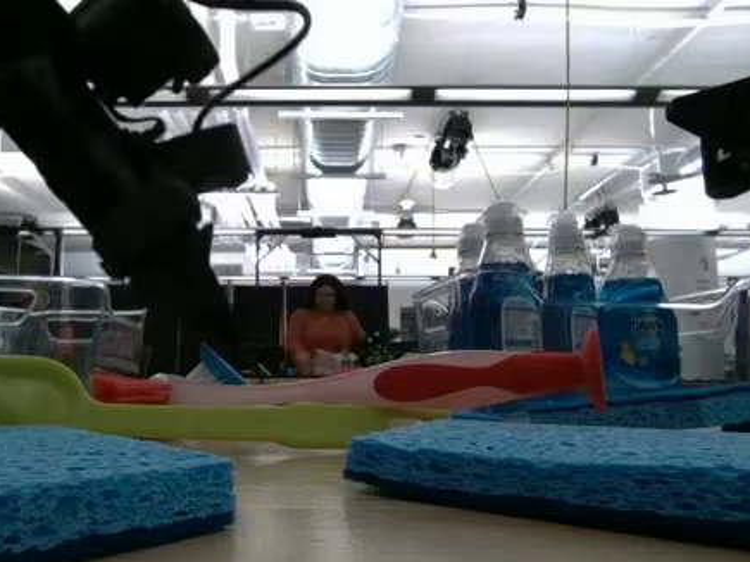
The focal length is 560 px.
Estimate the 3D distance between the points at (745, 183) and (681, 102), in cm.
10.2
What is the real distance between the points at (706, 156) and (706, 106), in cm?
11.0
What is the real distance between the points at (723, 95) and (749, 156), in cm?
4.8
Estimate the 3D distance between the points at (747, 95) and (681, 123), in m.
0.03
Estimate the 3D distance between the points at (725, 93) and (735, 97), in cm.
0.6
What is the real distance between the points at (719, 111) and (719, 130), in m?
0.01
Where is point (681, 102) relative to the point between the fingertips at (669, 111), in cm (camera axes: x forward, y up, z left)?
-0.6, 0.3, -0.4
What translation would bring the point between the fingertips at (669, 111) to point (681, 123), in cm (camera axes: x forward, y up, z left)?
-0.1, -0.8, -0.7
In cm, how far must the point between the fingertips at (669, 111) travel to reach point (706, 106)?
1.8
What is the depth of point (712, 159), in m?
0.43
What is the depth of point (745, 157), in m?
0.36
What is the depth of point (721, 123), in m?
0.33
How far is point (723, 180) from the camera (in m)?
0.43
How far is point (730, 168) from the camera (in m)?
0.42
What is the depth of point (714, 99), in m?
0.33
